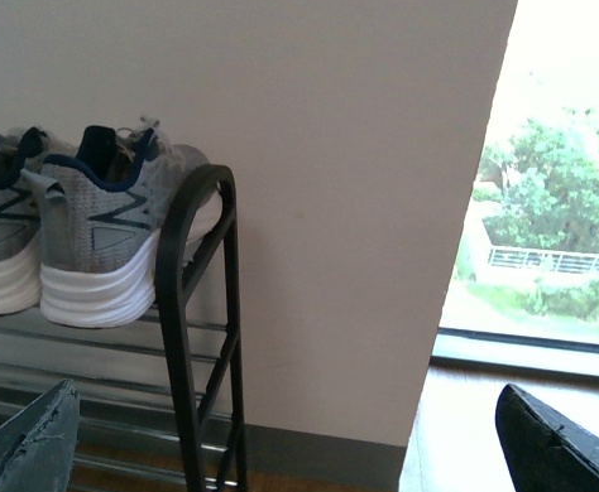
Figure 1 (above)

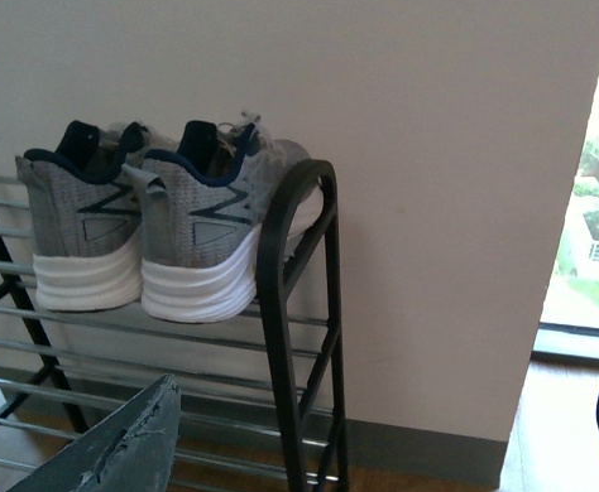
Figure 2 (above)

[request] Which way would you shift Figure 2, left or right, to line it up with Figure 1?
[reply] Left
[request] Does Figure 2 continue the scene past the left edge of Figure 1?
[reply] Yes
